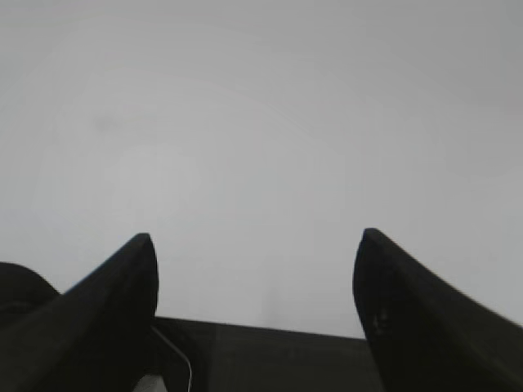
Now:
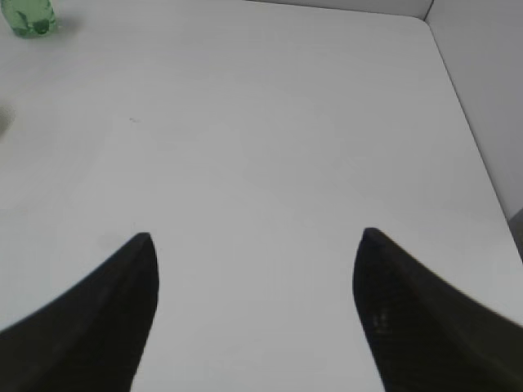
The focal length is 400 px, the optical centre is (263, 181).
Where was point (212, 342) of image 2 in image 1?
[220, 252]
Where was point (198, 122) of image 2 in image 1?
out of view
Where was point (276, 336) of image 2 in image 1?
[288, 250]
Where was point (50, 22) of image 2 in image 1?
out of view
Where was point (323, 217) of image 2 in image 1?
[353, 117]
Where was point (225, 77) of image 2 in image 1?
out of view
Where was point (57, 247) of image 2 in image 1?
[44, 136]
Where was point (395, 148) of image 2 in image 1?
[455, 26]
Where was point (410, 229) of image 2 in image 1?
[454, 137]
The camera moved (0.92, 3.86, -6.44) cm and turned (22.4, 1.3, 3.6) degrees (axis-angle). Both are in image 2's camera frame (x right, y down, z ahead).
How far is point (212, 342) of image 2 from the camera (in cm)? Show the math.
Same point in image 1: (220, 252)
Lens distortion: small
Corrected for the turn = (220, 252) rotated by (-22.4, -1.3, -3.6) degrees = (213, 439)
Shift in y = 439 - 342 = 97 px
Pixels from centre = 439 - 181 = 258 px
Depth = (focal length * move down - pixels from centre * move ahead) / shift = (400 * 3.86 - 258 * (-6.44)) / 97 = (1544 - (-1661.52)) / 97 = 3205.52 / 97 = 33.0 cm
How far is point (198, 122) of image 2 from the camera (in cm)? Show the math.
Same point in image 1: out of view, so can't triangulate
Estimated depth ≈ 46.1 cm
